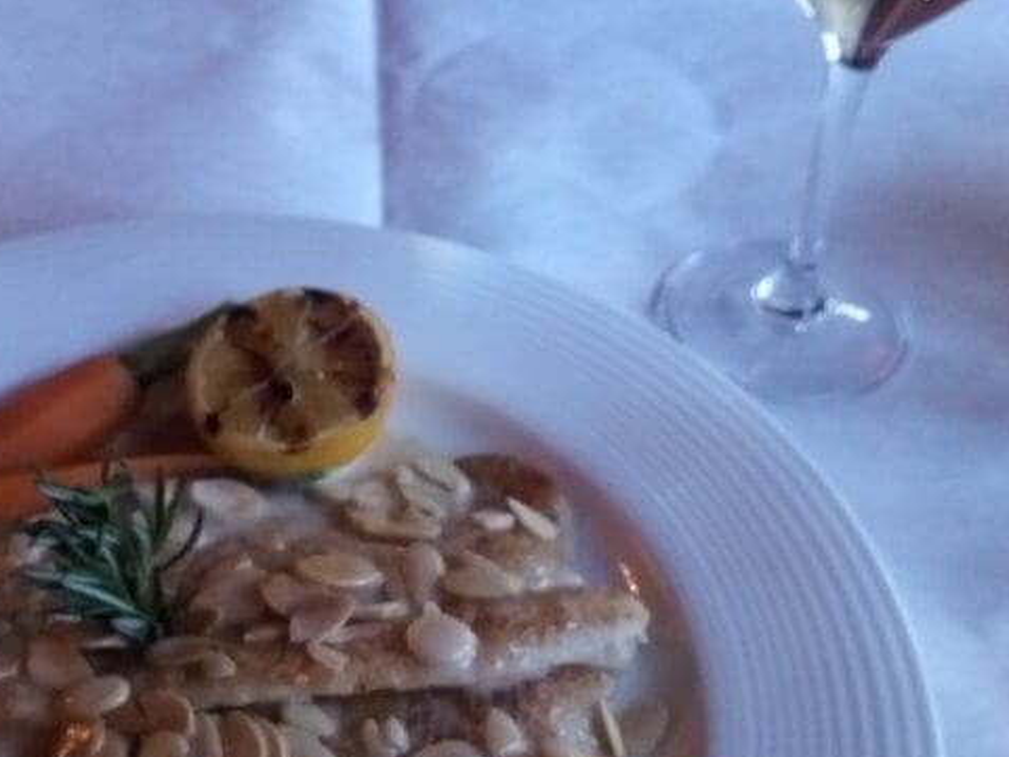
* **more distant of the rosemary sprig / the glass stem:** The glass stem
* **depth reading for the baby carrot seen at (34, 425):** 60.4 cm
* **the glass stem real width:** 0.7 cm
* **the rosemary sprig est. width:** 3.8 cm
